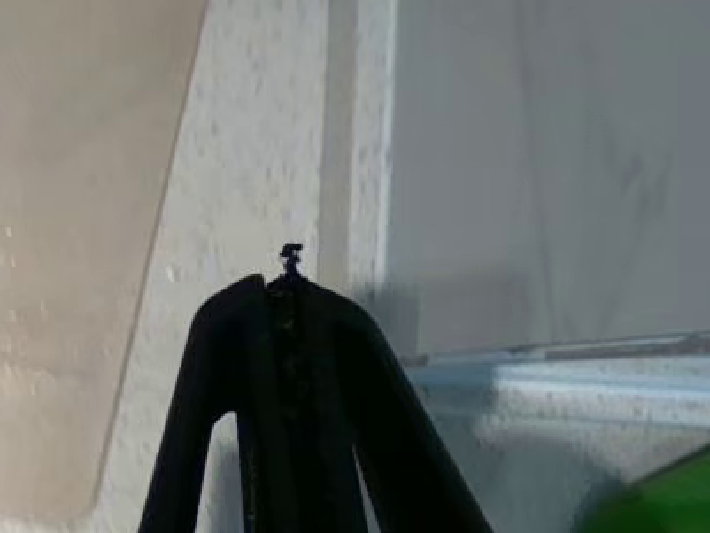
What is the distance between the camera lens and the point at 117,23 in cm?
45.9

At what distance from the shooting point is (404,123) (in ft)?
1.385

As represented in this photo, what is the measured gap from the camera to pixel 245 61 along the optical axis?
47.2 centimetres

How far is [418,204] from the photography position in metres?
0.409

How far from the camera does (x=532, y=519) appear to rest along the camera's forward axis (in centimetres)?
49.3

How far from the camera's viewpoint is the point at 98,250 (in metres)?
0.449

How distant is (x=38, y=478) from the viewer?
1.425 ft

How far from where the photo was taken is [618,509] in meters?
0.496

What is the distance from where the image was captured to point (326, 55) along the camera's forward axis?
47.4 cm
